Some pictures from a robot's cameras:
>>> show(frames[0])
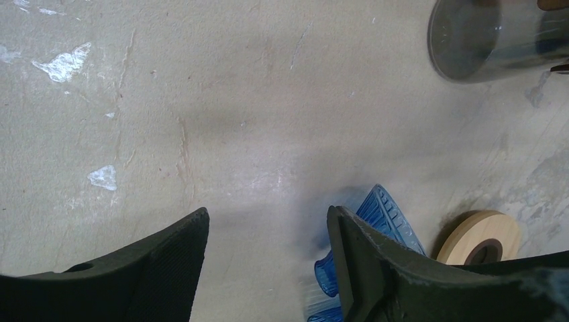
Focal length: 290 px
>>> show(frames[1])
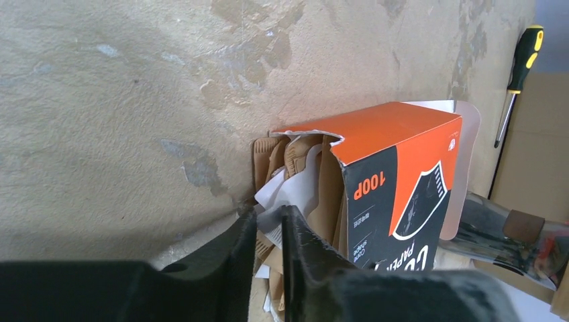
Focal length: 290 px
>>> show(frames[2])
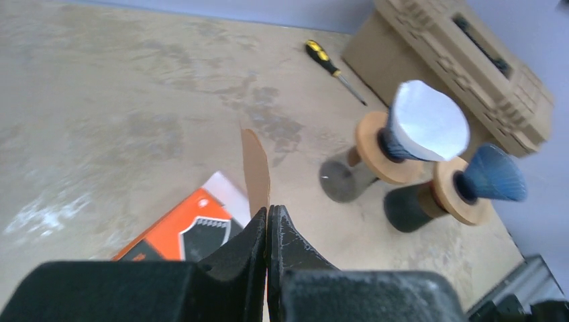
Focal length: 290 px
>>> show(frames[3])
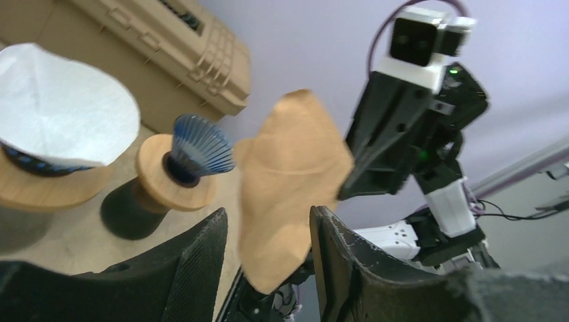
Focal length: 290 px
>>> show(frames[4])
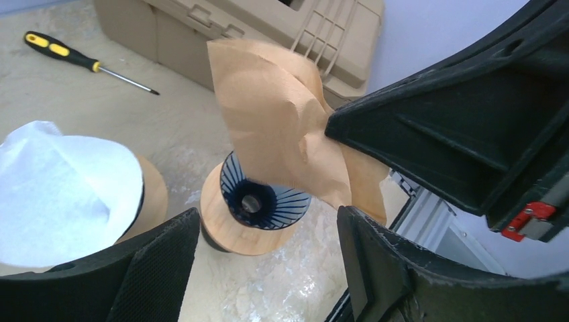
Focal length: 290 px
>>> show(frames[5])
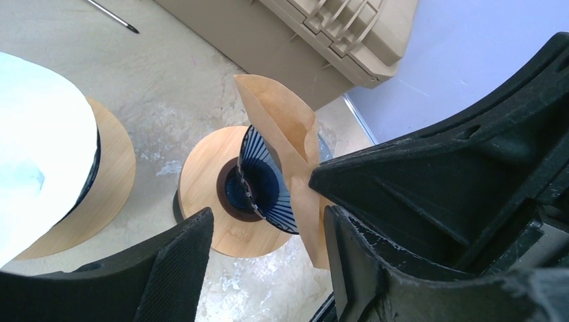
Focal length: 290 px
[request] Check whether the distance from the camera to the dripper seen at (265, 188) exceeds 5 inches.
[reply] Yes.
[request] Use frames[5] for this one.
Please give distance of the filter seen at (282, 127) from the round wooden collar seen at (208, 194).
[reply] Best guess: 4.4 inches.
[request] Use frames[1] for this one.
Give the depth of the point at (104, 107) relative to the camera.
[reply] Roughly 4.0 inches.
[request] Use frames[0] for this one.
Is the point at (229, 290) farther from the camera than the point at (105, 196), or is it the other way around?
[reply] The point at (229, 290) is deeper.
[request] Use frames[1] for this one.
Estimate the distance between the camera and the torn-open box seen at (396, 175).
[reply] Somewhere near 5.9 inches.
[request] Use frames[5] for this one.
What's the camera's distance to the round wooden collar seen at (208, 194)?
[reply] Close to 9.5 inches.
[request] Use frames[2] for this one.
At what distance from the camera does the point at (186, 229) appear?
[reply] Estimated at 13.5 inches.
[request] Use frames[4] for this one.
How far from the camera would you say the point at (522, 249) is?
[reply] Close to 23.4 inches.
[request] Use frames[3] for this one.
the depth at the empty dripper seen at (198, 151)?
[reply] That's 16.3 inches.
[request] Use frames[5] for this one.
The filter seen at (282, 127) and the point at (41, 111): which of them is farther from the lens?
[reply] Probably the filter seen at (282, 127).
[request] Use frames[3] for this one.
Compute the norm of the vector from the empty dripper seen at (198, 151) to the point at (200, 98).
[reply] Around 6.8 inches, point to point.
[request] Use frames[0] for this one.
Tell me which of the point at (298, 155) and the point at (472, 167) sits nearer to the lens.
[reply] I'd say the point at (298, 155).
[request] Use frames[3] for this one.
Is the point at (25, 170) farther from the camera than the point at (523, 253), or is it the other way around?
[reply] Looks like the point at (523, 253).
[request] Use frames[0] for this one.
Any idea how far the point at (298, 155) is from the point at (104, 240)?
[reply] My estimate is 6.0 inches.
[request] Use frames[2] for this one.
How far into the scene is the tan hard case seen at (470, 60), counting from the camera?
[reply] It's roughly 21.4 inches from the lens.
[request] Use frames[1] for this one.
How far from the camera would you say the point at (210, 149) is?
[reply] About 5.3 inches.
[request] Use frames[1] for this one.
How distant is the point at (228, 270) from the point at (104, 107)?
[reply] About 2.9 inches.
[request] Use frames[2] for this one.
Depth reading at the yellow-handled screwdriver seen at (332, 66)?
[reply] About 26.2 inches.
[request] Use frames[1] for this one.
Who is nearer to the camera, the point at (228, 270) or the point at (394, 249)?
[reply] The point at (228, 270) is the nearer one.
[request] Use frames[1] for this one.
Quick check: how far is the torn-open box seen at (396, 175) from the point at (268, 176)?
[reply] 2.6 inches
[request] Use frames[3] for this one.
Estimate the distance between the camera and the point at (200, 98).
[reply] The camera is 21.5 inches from the point at (200, 98).
